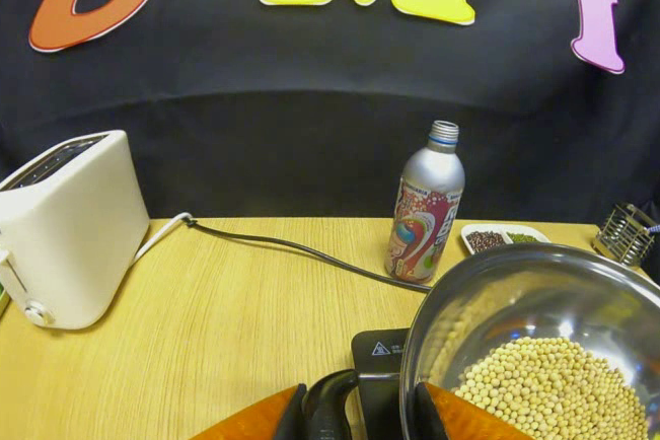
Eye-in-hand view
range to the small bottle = 27 centimeters.
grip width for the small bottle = 5 centimeters.
